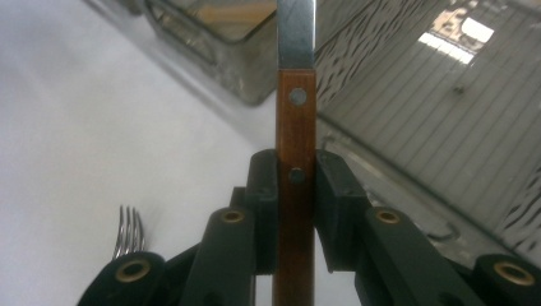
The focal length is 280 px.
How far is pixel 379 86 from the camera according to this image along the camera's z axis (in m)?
0.238

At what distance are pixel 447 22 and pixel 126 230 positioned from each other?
335 mm

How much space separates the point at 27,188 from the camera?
233 mm

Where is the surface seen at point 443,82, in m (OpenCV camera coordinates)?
(0.148, -0.061, 0.234)

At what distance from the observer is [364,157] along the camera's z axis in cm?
21.5

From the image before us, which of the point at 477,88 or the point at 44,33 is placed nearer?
the point at 477,88

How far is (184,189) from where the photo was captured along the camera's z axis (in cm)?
22.0

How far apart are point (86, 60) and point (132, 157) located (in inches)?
5.26

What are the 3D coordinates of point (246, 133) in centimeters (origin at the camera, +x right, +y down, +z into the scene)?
(-1.9, -1.8, 23.4)

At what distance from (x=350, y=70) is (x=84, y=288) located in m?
0.261

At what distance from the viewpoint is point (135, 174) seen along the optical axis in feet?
0.752

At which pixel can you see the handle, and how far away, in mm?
(294, 145), 90 mm

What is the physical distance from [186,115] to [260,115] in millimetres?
67

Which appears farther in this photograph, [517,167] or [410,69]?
[410,69]

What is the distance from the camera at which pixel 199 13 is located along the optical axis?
0.879 ft

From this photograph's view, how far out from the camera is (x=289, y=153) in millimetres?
91

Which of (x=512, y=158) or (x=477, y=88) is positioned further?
(x=477, y=88)

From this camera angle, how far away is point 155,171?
0.228 m
